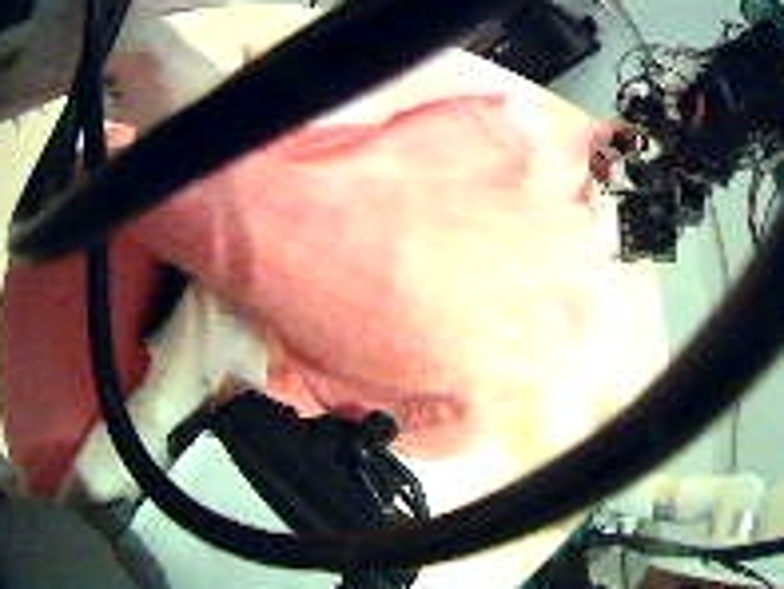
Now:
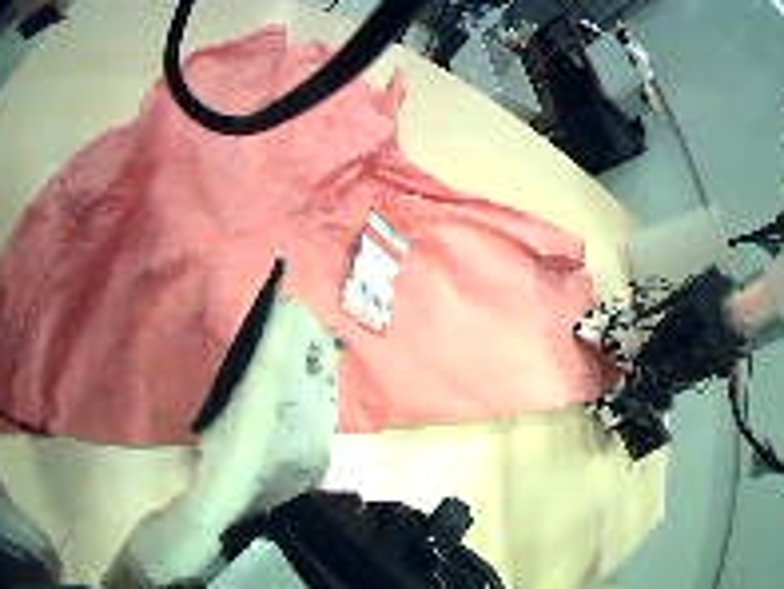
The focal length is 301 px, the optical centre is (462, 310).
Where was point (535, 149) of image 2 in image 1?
[490, 78]
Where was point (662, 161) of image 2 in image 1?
[620, 56]
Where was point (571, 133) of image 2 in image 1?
[515, 42]
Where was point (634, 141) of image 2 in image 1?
[587, 40]
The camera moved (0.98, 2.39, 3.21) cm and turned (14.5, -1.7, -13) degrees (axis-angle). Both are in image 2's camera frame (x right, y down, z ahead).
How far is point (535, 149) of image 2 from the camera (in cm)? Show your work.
In image 1: (490, 78)
Lens distortion: too large to triangulate
Depth by eye ≈ 43.9 cm
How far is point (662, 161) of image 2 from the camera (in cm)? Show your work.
In image 1: (620, 56)
Lens distortion: too large to triangulate
Depth by eye ≈ 110.3 cm
